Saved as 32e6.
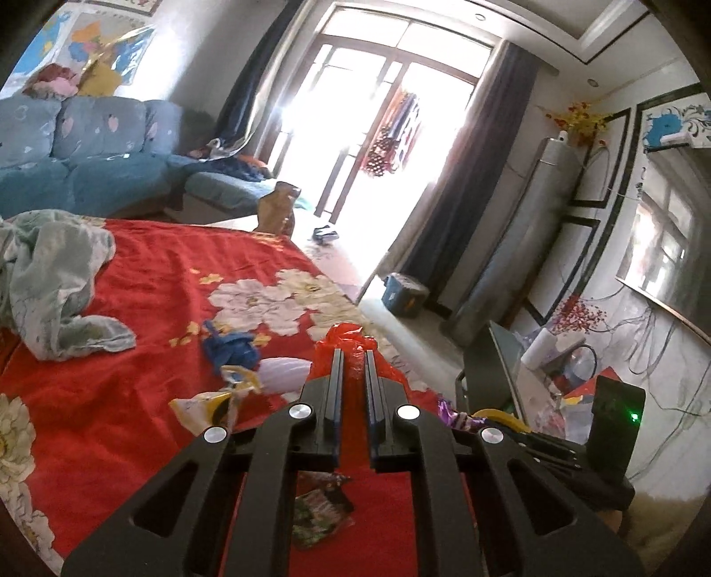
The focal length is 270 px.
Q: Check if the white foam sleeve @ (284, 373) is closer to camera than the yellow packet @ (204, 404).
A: Nope
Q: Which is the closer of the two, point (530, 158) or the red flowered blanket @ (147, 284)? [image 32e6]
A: That would be the red flowered blanket @ (147, 284).
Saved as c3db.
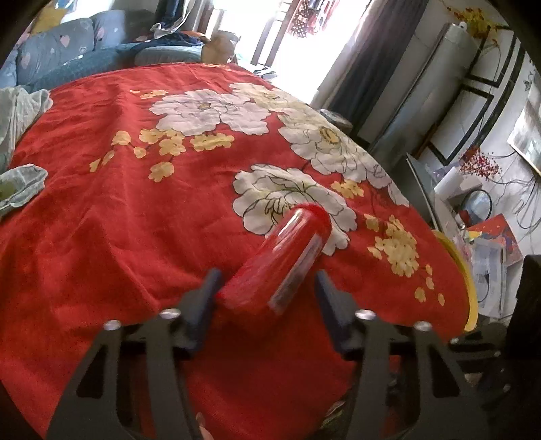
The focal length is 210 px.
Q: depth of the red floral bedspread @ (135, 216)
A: About 11.6 cm from the camera.
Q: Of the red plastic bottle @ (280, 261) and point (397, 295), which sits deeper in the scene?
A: Point (397, 295) is deeper.
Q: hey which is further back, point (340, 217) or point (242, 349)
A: Point (340, 217) is the farther one.
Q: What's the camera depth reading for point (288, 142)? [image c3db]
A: Roughly 23.9 cm.
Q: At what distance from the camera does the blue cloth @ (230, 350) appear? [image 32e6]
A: 29.6 cm, roughly.
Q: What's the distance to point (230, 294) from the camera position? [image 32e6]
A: 42.8 cm, roughly.
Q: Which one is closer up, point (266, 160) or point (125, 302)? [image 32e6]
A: I'd say point (125, 302).
